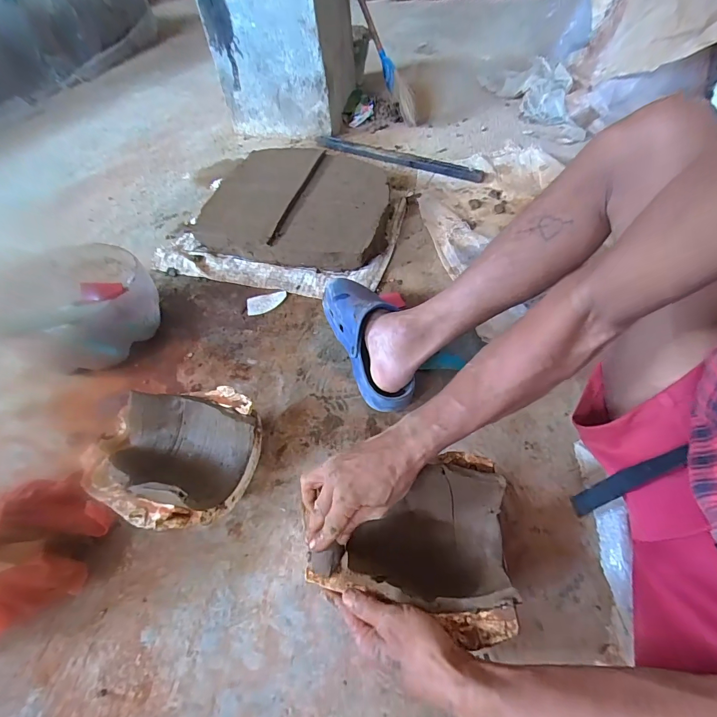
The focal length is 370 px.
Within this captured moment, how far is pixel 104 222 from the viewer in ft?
3.224

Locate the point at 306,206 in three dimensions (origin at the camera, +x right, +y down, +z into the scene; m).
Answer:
(-0.114, -0.334, 0.815)

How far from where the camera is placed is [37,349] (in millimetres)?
589

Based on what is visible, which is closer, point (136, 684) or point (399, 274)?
point (136, 684)

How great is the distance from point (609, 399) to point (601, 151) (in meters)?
0.292

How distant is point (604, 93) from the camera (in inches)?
40.49

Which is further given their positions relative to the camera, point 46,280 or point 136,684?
point 46,280

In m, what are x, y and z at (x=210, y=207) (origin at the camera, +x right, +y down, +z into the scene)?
(-0.328, -0.334, 0.823)

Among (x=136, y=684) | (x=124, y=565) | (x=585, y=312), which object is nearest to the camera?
(x=585, y=312)

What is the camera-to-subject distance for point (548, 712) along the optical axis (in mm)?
260

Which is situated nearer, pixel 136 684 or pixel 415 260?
pixel 136 684

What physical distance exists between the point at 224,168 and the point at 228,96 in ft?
1.072

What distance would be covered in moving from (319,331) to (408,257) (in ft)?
0.906

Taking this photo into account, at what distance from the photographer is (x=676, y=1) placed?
0.920 m

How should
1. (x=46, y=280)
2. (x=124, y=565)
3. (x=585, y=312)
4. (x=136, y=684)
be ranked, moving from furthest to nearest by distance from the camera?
(x=46, y=280) → (x=124, y=565) → (x=136, y=684) → (x=585, y=312)

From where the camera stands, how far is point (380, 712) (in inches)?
15.12

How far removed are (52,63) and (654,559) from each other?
8.527 feet

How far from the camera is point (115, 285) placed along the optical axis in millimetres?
773

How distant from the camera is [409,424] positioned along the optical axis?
39.7 centimetres

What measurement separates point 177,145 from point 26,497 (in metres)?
1.262

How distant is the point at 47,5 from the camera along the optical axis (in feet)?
5.308

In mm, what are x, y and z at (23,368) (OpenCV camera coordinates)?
(-611, 19, 677)

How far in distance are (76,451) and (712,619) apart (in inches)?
30.92
